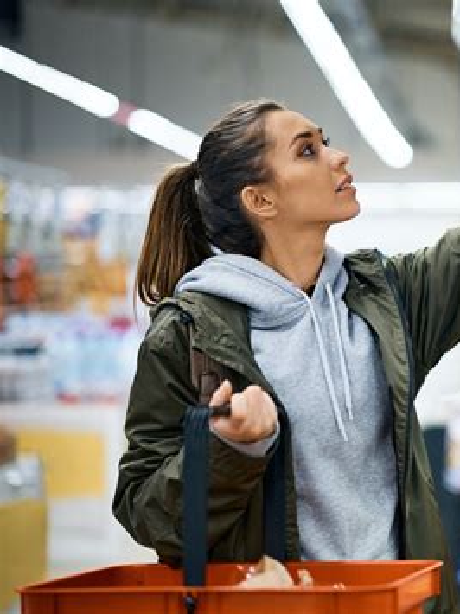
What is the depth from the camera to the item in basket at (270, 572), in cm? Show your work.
Edge pixels: (239, 583), (294, 583)
Actual size parallel to the image plane ≈ 7.7 cm
Apparent size = 294 - 239 = 55 px
Focal length ≈ 1440 px
Depth = focal length · actual size / apparent size = 1440 · 7.7 / 55 = 201.6 cm
